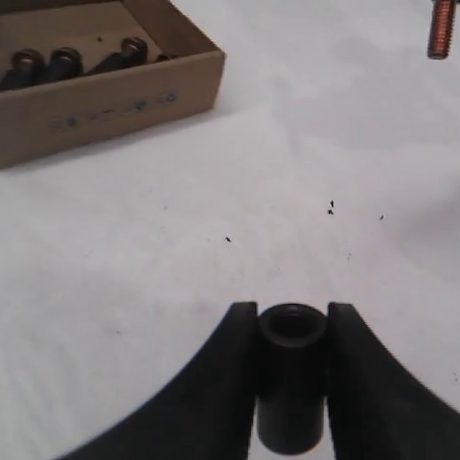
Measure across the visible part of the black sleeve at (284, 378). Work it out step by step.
True span ≈ 1.5 cm
Edges: (259, 378), (326, 380)
Span in the image = √((326 − 259)² + (380 − 378)²) = 67 px
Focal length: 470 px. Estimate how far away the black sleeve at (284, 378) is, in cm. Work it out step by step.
Depth = focal length × true span ÷ span in the image = 470 × 1.5 ÷ 67 = 10.5 cm
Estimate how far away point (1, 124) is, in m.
0.261
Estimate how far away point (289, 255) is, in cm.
30.6
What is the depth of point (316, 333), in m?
0.105
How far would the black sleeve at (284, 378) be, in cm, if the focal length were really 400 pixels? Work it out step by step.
Depth = focal length × true span ÷ span in the image = 400 × 1.5 ÷ 67 = 9.0 cm
